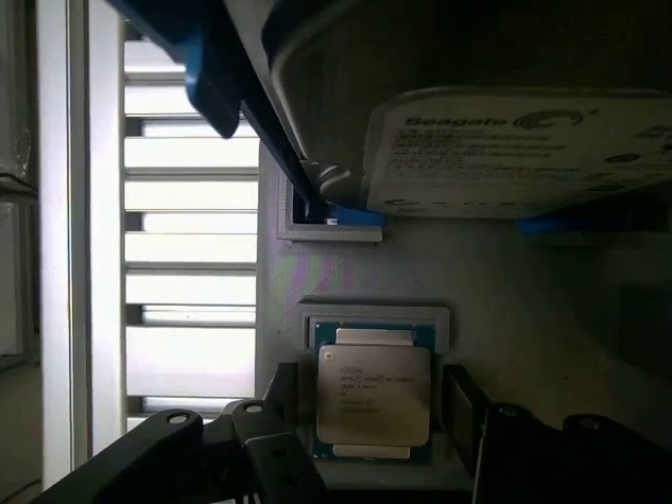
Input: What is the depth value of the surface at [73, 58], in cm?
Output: roughly 17.9 cm
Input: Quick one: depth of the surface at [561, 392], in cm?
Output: roughly 16.3 cm
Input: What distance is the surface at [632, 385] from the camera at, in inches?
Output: roughly 6.4 in
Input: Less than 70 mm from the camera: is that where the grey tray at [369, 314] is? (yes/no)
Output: no
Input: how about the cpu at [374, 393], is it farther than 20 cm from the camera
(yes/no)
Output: no
